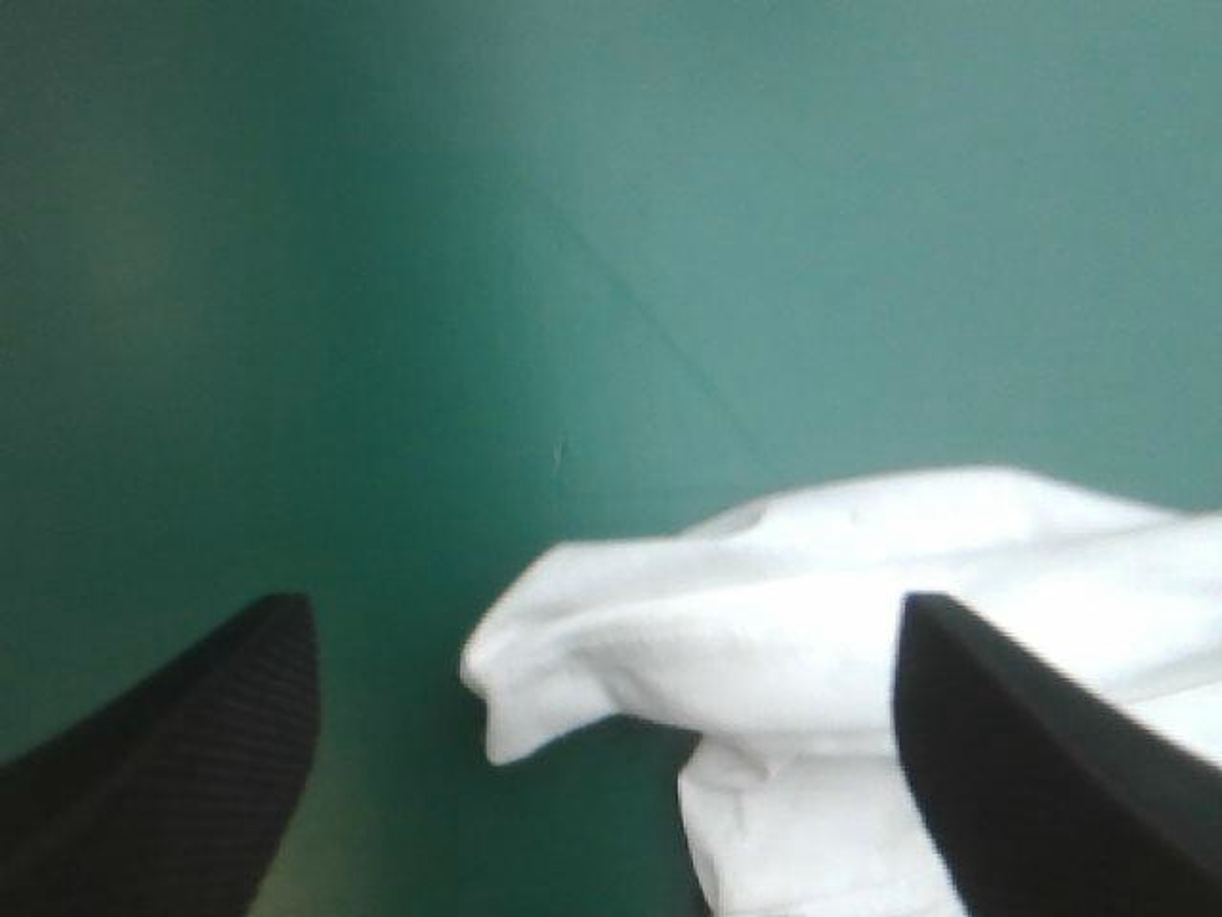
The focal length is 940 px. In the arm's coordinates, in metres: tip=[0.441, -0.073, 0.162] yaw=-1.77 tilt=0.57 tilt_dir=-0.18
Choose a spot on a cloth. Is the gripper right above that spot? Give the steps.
Cloth: pixel (745, 629)
Going straight down, the gripper lands at: (617, 638)
Gap right in the image ≈ 0.029 m
Gap up in the image ≈ 0.001 m
Image right, in the arm's axes = (cos(yaw), sin(yaw)) = (cos(-1.77), sin(-1.77)) = (-0.198, -0.980)
Image up, in the arm's axes = (-sin(yaw), cos(yaw)) = (0.980, -0.198)
Move = gap right × image right + gap up × image up = 0.029 × (-0.198, -0.980) + 0.001 × (0.980, -0.198) = (-0.005, -0.029) m
New position = tip + move = (0.441, -0.073) + (-0.005, -0.029) = (0.436, -0.102) m
Length of the move = √((-0.005)² + (-0.029)²) = 0.029 m
Lined up (within 0.02 m)? 0.029 ≥ 0.02, so no
